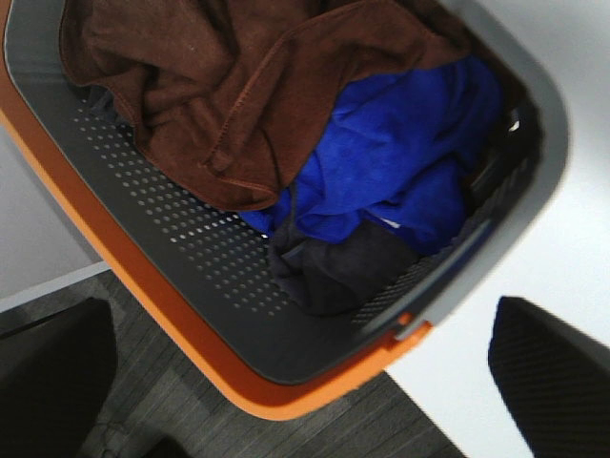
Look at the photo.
Any blue cloth in view? True or false?
=> true
depth from camera for the dark grey cloth
=> about 0.379 m
Locate the grey perforated basket and estimate the distance from the camera (meters).
=> <172, 239>, 0.382 m
